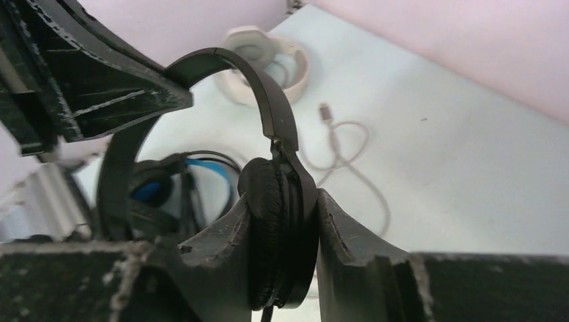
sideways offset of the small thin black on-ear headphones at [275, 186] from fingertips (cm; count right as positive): -0.4
